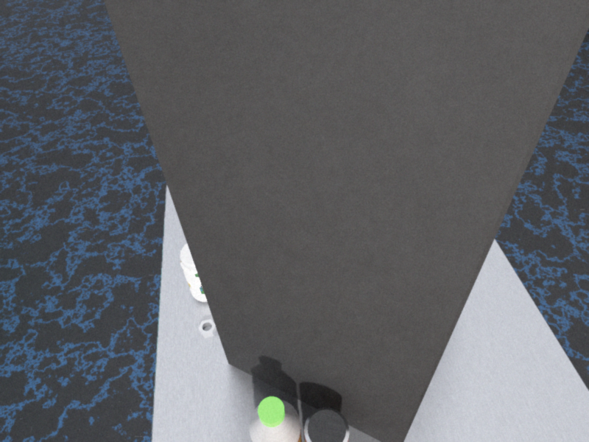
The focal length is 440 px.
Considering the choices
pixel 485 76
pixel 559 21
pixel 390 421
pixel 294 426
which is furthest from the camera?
pixel 390 421

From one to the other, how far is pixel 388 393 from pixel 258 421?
15.5 cm

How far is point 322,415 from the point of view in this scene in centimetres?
52.7

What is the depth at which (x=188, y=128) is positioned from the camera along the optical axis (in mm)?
355

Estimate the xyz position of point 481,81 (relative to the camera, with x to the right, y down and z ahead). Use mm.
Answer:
(93, -69, 220)

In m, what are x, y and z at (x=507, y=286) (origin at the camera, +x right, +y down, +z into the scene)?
(0.384, 0.117, 0.796)

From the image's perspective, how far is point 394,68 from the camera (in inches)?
9.33

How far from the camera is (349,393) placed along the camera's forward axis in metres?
0.57

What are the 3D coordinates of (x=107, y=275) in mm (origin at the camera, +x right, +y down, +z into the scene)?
(-700, 202, 1650)

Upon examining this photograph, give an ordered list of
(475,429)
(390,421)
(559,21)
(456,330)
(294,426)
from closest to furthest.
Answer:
(559,21), (294,426), (390,421), (475,429), (456,330)

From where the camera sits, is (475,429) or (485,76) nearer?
(485,76)

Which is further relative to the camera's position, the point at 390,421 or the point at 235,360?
the point at 235,360

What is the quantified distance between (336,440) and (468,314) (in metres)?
0.37

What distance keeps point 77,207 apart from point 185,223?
5.438 ft

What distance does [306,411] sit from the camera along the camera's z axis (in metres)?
0.66

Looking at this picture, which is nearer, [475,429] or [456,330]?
[475,429]

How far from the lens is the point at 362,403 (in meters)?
0.57

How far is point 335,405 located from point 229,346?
17.5 cm

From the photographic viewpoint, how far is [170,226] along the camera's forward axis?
3.055 feet

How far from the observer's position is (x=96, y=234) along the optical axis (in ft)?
5.88

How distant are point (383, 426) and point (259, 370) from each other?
0.20 meters

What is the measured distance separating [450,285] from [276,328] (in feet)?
0.85

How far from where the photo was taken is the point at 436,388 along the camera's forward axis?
67.7cm
